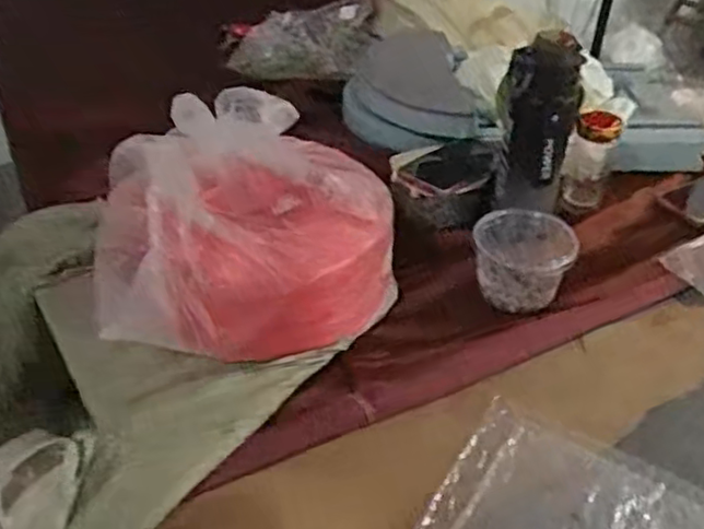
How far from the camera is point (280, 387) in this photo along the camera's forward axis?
680 mm

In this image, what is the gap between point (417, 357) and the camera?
0.75m

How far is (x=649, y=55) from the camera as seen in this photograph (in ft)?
8.34

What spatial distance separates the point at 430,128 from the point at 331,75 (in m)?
0.30

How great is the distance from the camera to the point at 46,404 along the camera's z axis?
35.54 inches

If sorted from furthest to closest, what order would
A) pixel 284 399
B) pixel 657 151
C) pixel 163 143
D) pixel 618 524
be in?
1. pixel 657 151
2. pixel 163 143
3. pixel 284 399
4. pixel 618 524

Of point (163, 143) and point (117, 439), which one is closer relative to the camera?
point (117, 439)

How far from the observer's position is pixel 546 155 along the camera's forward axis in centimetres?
81.9

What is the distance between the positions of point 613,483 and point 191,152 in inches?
20.49

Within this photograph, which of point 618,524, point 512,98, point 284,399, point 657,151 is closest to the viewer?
point 618,524

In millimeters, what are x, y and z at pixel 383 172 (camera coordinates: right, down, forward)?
(38, -113, 896)

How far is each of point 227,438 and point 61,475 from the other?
0.37m

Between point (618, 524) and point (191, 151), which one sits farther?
point (191, 151)

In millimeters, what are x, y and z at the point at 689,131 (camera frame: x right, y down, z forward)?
(482, -190, 1043)

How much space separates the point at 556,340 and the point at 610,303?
9.3cm

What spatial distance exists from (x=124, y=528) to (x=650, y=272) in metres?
0.63

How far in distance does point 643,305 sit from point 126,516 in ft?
1.91

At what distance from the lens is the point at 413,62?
119.2cm

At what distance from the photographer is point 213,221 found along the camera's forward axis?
699 millimetres

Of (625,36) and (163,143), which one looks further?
(625,36)

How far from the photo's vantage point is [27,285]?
32.82 inches

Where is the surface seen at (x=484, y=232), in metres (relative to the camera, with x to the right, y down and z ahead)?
(0.152, -0.037, 0.833)

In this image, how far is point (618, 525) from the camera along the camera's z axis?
1.992ft
